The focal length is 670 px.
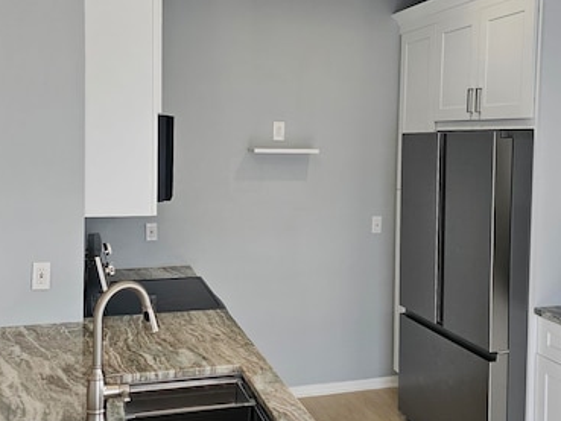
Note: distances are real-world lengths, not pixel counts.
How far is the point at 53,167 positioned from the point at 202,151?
4.69 ft

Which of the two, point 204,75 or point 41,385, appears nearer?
point 41,385

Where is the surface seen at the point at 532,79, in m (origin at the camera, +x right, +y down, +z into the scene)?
(1.11, -0.58, 2.93)

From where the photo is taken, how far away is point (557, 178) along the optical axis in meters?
2.99

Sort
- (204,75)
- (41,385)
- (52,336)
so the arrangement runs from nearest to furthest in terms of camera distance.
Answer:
(41,385) → (52,336) → (204,75)

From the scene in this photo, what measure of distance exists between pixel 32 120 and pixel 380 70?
2340 mm

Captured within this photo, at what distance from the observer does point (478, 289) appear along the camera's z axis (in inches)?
122

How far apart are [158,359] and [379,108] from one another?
2474 mm

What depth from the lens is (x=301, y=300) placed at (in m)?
4.16

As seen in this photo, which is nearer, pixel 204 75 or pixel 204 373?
pixel 204 373

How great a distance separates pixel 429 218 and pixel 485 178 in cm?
53

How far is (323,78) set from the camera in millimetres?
4068

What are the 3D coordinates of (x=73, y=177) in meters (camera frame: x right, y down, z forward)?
(-0.78, -0.13, 2.55)

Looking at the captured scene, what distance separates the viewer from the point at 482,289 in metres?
3.06

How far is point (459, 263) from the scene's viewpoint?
3.25m

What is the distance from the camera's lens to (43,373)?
2089 millimetres

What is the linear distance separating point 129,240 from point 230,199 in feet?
2.03

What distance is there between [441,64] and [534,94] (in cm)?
82

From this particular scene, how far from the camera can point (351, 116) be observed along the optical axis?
414 centimetres

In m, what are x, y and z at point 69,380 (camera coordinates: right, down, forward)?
(-0.63, 0.50, 2.03)

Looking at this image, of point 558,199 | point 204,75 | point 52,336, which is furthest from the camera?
point 204,75

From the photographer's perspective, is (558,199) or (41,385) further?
(558,199)

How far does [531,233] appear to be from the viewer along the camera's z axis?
3.01 m
